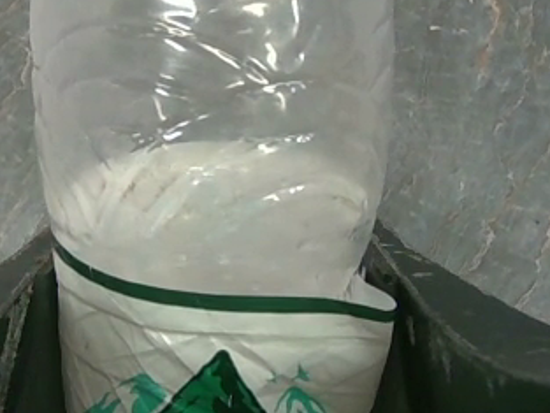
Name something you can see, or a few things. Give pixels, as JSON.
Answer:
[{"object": "red-labelled clear bottle", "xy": [215, 94]}]

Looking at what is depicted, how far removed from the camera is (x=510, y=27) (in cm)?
59.6

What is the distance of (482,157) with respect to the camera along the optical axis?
1.800ft

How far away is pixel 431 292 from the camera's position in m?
0.097

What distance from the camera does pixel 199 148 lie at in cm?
9.1

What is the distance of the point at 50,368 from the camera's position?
0.101 meters

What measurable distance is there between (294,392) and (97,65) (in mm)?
50

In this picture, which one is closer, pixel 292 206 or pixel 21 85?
pixel 292 206

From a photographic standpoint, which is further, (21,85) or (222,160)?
(21,85)

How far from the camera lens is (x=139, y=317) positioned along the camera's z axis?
9.0 centimetres

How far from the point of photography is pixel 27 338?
89mm

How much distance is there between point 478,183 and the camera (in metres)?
0.540

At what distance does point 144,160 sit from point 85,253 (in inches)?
0.61

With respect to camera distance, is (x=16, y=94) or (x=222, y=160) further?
(x=16, y=94)

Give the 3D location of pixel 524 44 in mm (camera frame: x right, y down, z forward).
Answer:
(212, -138, 587)

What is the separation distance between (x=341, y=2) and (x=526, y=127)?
502 millimetres

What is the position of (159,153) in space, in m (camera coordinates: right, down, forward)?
(-0.015, -0.007, 0.090)

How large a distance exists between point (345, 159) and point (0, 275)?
0.053 m
